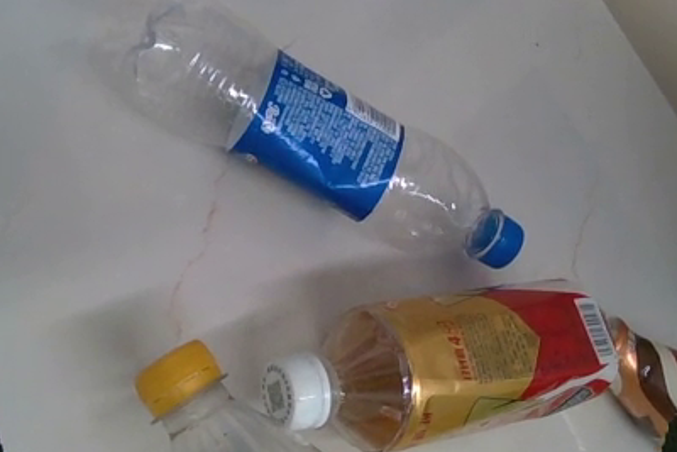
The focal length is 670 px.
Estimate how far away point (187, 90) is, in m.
0.314
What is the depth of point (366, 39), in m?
0.445
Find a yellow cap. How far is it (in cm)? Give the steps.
Position in the image: (181, 373)
Edge pixels: (143, 399), (212, 354)
Span in the image = sqrt((212 - 143)^2 + (399 - 354)^2) = 82 px
Physical span ≈ 2.9 cm
Distance from the camera = focal length * physical span / span in the image = 670 * 2.9 / 82 = 23.7 cm
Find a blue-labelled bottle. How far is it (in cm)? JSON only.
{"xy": [215, 83], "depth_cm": 30.9}
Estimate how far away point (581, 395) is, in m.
0.334
